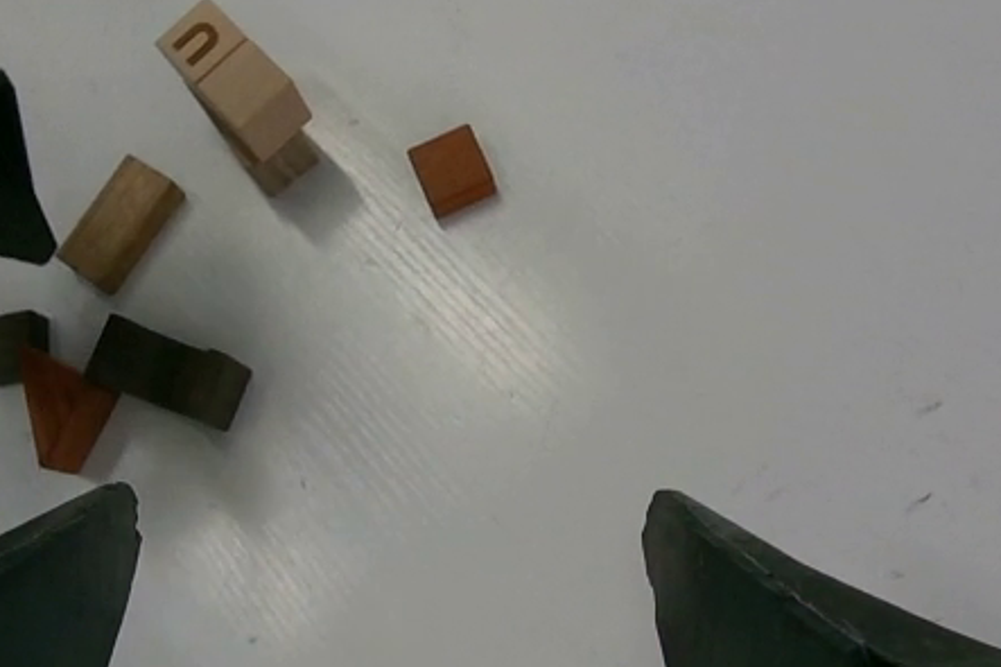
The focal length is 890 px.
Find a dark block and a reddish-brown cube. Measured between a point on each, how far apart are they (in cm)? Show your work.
Dark block: pixel (3, 335), depth ≈ 40.8 cm
Reddish-brown cube: pixel (450, 166), depth ≈ 38.3 cm
Difference across the image ≈ 21.7 cm
Depth difference = 40.8 − 38.3 = 2.5 cm
Total distance = √(difference across the image² + depth difference²) = √(21.7² + 2.5²) = 21.8 cm
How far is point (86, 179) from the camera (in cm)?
43.4
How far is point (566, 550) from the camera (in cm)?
35.4
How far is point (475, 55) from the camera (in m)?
0.41
